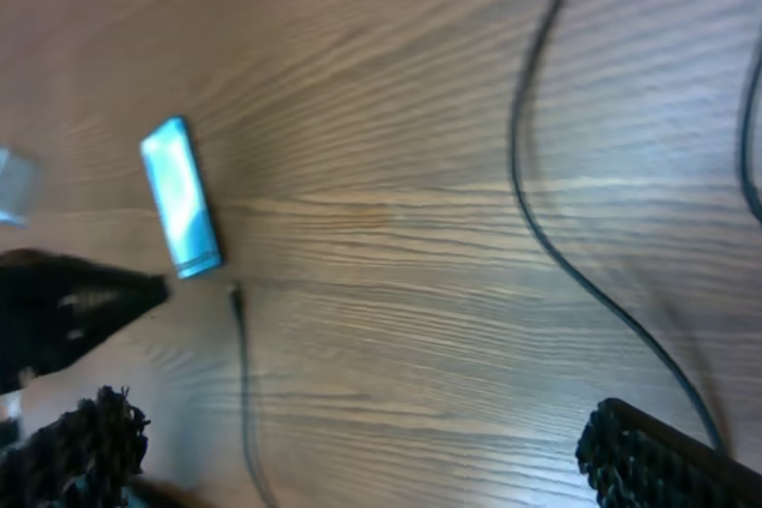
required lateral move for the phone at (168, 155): left
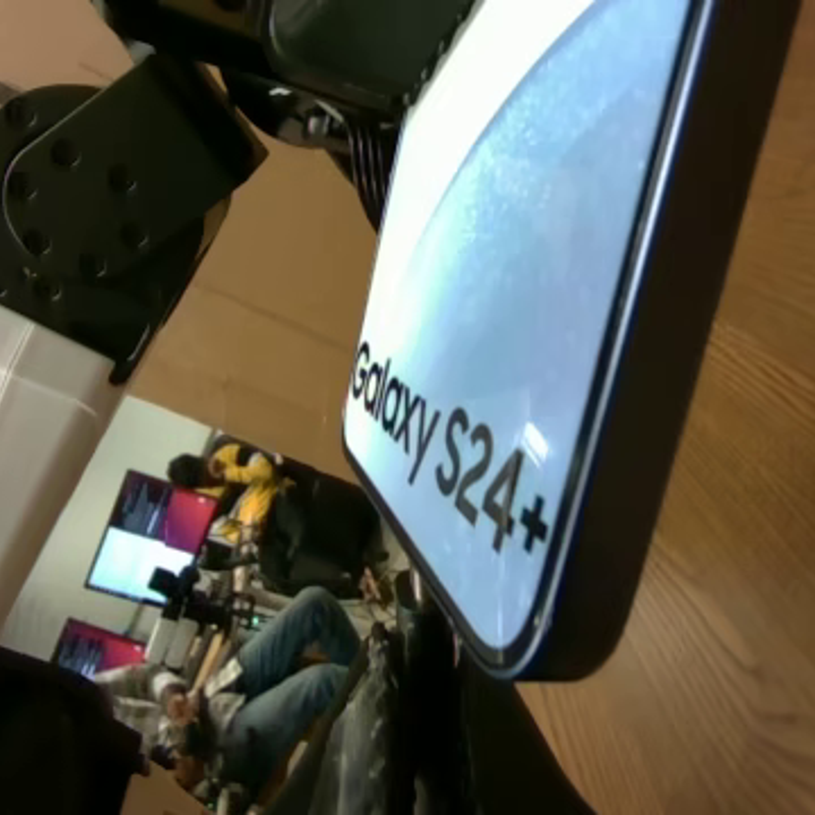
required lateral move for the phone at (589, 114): right
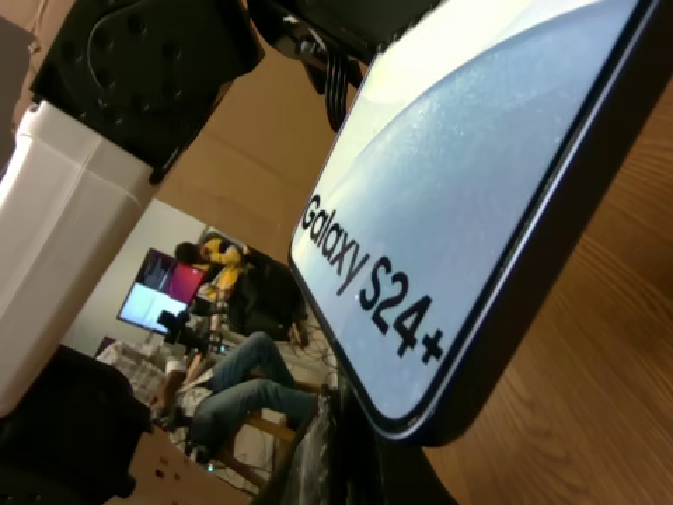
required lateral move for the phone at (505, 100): right
